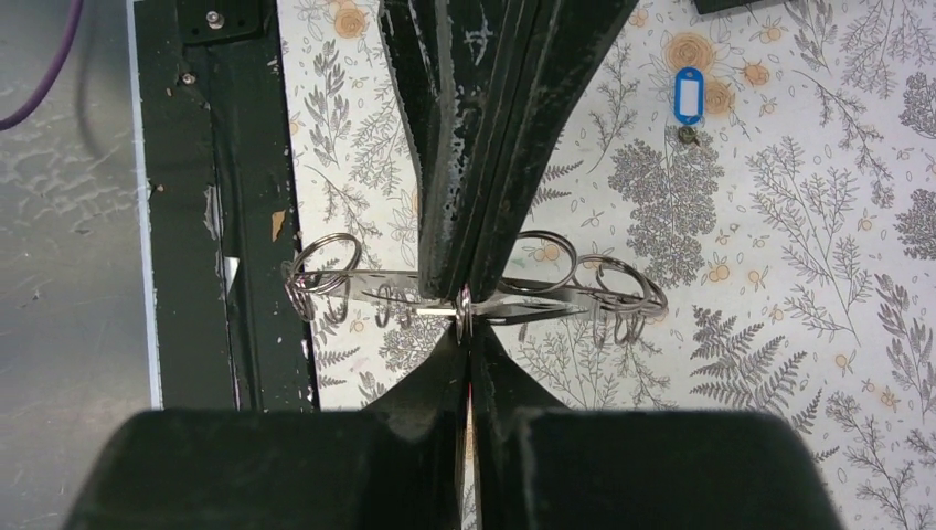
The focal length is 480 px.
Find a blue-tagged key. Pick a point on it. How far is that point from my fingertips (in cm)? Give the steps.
Where the fingertips would meet: pixel (469, 329), depth ≈ 14.9 cm
Blue-tagged key: pixel (690, 83), depth ≈ 38.2 cm
Forward = object depth − fingertip depth = 38.2 − 14.9 = 23.3 cm
Right of the fingertips ≈ 17.6 cm
Down from the fingertips ≈ -16.9 cm
Distance = √(forward² + right² + down²) = √(23.3² + 17.6² + (-16.9)²) = 33.7 cm
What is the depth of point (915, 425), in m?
0.349
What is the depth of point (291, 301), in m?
0.379
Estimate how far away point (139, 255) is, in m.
0.386
